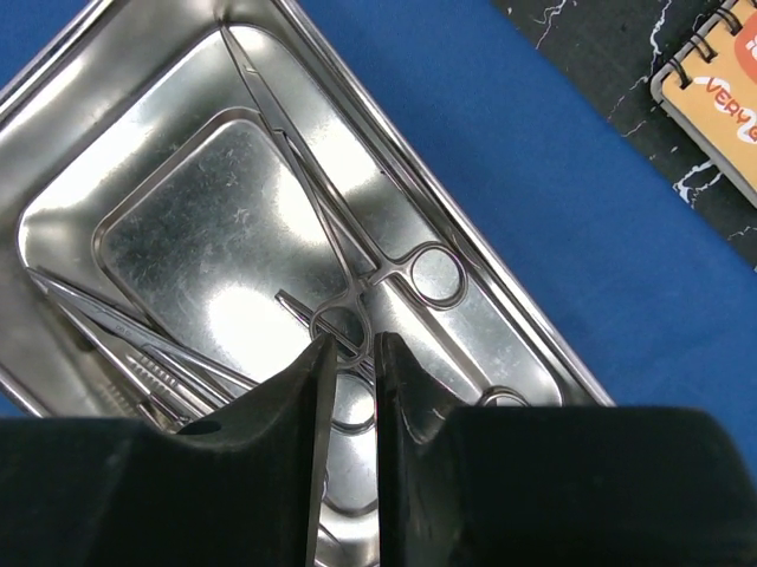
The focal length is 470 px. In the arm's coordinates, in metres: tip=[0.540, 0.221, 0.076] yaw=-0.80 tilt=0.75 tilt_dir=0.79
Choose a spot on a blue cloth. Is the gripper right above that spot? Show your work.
Blue cloth: at (642, 288)
Where the gripper would land: (359, 311)
Gap right in the picture ~ 0.121 m
Gap up in the picture ~ 0.011 m
Picture right, in the arm's axes = (cos(yaw), sin(yaw)) = (cos(-0.80), sin(-0.80)) = (0.697, -0.717)
Picture up, in the arm's axes = (-sin(yaw), cos(yaw)) = (0.717, 0.697)
Move = gap right * picture right + gap up * picture up = 0.121 * (0.697, -0.717) + 0.011 * (0.717, 0.697) = (0.092, -0.079) m
Goal = tip + move = (0.540, 0.221) + (0.092, -0.079) = (0.632, 0.142) m
Length of the move = sqrt(0.092**2 + (-0.079)**2) = 0.121 m
Lined up (within 0.02 m)? 0.121 >= 0.02, so no
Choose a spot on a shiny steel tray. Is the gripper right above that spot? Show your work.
Shiny steel tray: at (156, 197)
Where the gripper would land: (359, 311)
Gap right in the picture ~ -0.083 m
Gap up in the picture ~ 0.048 m
Picture right, in the arm's axes = (cos(yaw), sin(yaw)) = (cos(-0.80), sin(-0.80)) = (0.697, -0.717)
Picture up, in the arm's axes = (-sin(yaw), cos(yaw)) = (0.717, 0.697)
Move = gap right * picture right + gap up * picture up = -0.083 * (0.697, -0.717) + 0.048 * (0.717, 0.697) = (-0.023, 0.093) m
Goal = tip + move = (0.540, 0.221) + (-0.023, 0.093) = (0.517, 0.314) m
Length of the move = sqrt((-0.023)**2 + 0.093**2) = 0.096 m
Lined up (within 0.02 m)? 0.096 >= 0.02, so no
